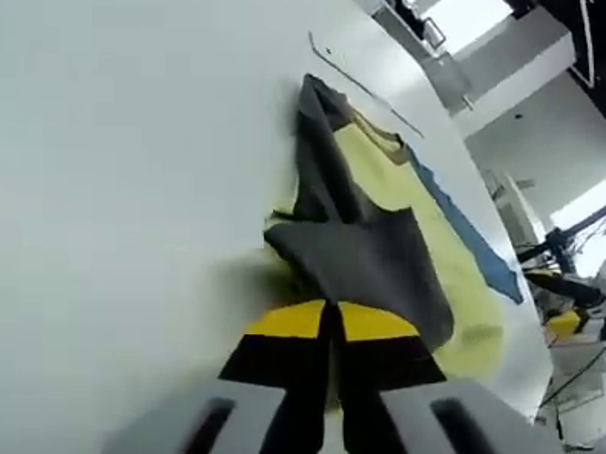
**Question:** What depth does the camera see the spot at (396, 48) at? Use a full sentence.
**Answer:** The spot at (396, 48) appears at a camera distance of 92.0 cm.

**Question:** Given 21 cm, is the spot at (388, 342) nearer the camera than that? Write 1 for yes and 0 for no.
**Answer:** 1

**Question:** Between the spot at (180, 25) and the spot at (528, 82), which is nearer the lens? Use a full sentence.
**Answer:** Comparing the spot at (528, 82) with the spot at (180, 25), the nearer to the camera is the spot at (180, 25).

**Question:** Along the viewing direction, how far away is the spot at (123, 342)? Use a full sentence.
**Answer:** Measured from the camera, the spot at (123, 342) is 10.8 cm away.

